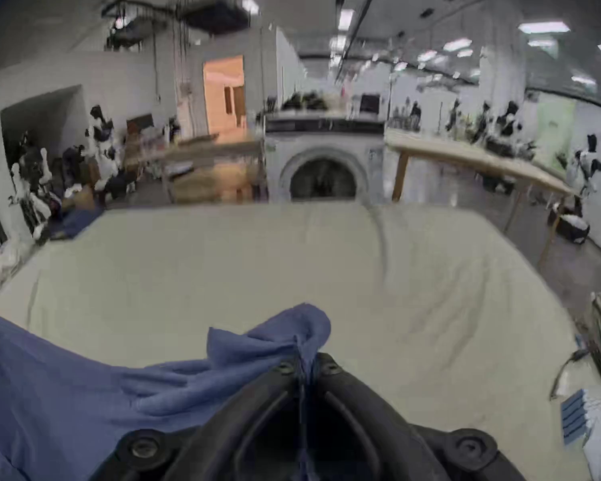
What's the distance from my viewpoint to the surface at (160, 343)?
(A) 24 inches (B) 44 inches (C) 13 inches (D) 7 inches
C

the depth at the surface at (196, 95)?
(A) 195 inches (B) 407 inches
A

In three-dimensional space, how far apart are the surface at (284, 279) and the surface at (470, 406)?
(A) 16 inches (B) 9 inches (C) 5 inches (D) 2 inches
A

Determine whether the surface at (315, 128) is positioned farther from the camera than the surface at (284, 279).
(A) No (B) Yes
B

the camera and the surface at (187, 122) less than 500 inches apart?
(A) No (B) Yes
B

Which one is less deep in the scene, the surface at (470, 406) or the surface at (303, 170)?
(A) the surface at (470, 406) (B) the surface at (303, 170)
A

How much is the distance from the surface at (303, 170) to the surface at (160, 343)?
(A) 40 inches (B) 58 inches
A

